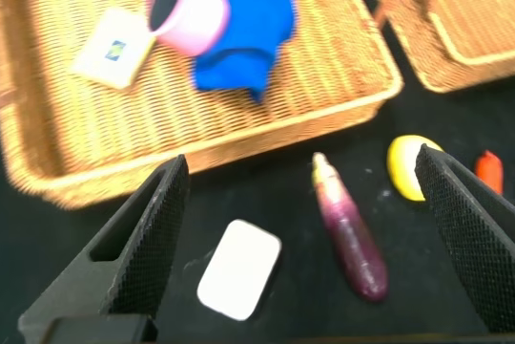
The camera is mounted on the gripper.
If this photo were mirrored horizontally, would the eggplant appear to the right or left of the white soap bar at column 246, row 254?
Answer: left
Suppose a tracker confused the two and placed the white soap bar at the eggplant's location. In the image, is its error toward the left or right?
Answer: right
